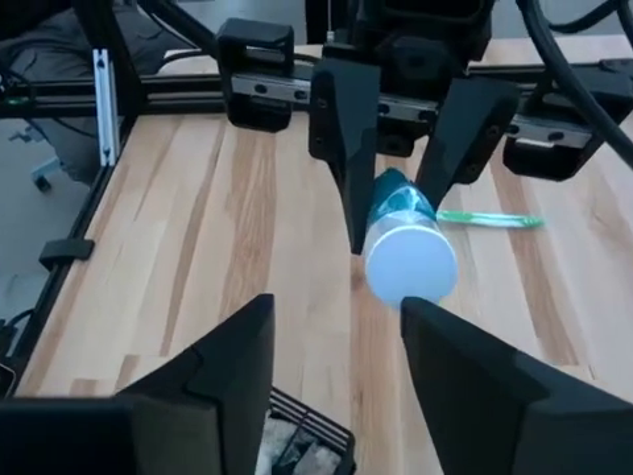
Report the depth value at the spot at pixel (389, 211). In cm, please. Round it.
13 cm from the camera.
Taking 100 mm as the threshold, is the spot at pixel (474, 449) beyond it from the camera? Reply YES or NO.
NO.
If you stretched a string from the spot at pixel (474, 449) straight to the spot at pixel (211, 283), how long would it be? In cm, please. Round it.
Roughly 41 cm in a straight line.
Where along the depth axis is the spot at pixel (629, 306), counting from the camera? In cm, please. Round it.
Depth: 43 cm.
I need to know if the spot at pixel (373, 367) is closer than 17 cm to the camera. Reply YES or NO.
NO.
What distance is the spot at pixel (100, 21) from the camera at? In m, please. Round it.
0.53 m, roughly.
